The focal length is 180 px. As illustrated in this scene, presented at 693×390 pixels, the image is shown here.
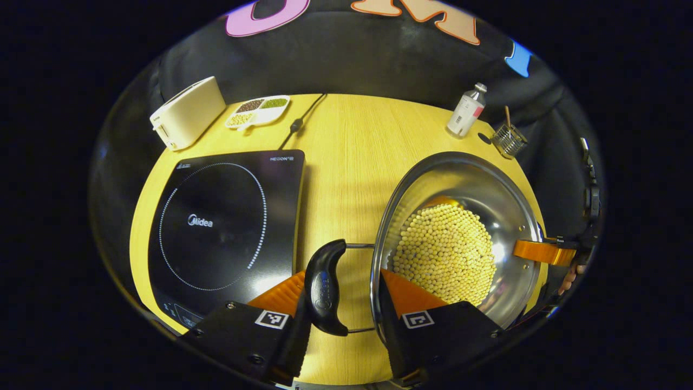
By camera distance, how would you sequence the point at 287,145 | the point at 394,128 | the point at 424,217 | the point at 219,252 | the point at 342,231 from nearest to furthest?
the point at 219,252 < the point at 424,217 < the point at 342,231 < the point at 287,145 < the point at 394,128

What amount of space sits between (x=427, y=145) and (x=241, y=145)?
391 millimetres

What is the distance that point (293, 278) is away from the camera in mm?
115

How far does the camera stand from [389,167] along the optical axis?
28.4 cm

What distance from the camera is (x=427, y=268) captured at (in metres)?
0.164

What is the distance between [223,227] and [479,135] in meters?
0.648

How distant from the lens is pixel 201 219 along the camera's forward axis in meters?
0.162

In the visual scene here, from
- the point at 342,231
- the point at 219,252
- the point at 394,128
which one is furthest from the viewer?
the point at 394,128

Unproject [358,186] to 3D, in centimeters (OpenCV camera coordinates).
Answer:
(1.7, -2.1, 26.0)

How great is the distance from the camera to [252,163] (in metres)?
0.213

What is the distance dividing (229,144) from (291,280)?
34.1cm

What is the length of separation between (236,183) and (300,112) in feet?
0.872

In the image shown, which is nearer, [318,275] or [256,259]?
[318,275]

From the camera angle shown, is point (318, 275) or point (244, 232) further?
point (244, 232)

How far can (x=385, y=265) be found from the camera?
0.529ft

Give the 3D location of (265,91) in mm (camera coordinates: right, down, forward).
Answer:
(-244, -363, 386)

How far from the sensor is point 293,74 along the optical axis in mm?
345

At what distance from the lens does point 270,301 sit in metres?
0.080

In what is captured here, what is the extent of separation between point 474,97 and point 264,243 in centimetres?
48.8

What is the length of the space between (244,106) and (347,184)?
39.7cm

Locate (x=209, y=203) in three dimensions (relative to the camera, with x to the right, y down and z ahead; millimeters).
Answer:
(-180, 8, 175)

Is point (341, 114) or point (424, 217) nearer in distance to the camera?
point (424, 217)

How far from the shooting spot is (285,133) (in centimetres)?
31.6
